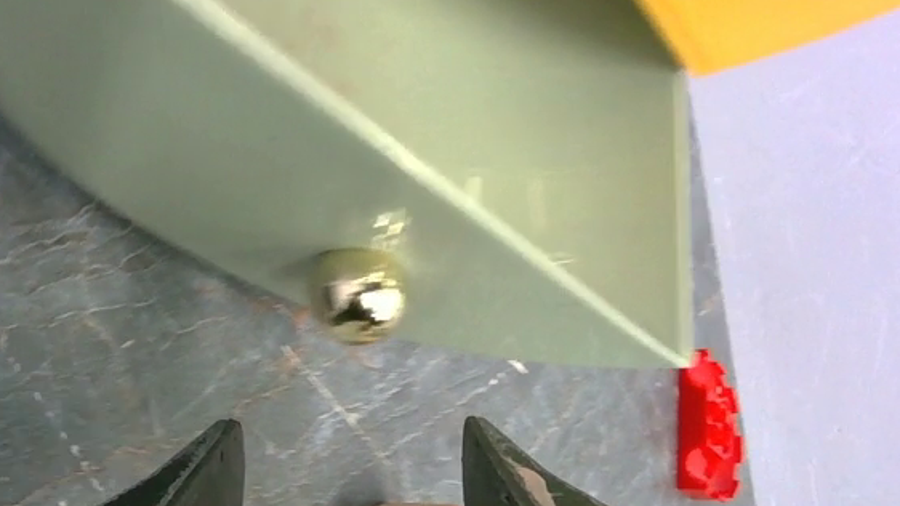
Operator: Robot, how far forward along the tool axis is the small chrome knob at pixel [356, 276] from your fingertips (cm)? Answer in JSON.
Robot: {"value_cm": 2.6}
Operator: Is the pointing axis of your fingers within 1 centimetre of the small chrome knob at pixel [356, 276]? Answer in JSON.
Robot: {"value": false}
